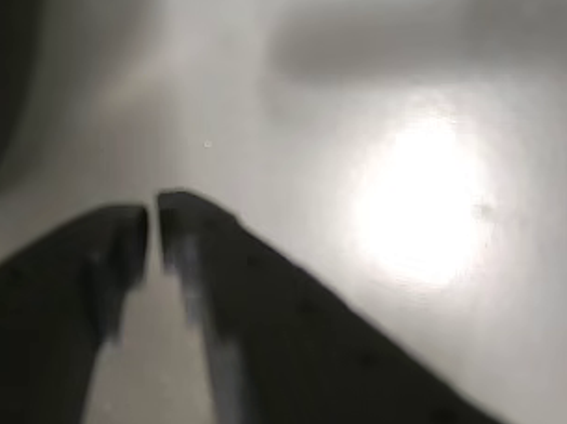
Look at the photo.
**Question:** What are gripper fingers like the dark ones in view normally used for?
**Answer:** Grasping and holding objects

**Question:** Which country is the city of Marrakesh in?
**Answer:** Morocco

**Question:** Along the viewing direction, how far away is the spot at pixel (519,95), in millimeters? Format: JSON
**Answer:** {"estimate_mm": 120}

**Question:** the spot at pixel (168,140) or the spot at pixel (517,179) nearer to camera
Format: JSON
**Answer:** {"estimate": "spot at pixel (517,179)"}

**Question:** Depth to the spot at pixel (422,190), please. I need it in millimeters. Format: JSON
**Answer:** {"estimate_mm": 139}

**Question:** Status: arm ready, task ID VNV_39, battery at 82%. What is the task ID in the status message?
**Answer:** The task ID is VNV_39.

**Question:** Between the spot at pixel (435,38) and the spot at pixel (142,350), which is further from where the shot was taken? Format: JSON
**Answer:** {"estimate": "spot at pixel (142,350)"}

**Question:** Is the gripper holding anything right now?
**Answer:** No, nothing can be seen between its dark fingers.

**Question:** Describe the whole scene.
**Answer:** Two dark gripper fingers reach in from the bottom of the view over a smooth, pale grey surface. A bright patch of light shines on the right side, and there are blurry darker areas along the top and at the upper left. The picture is soft and out of focus.

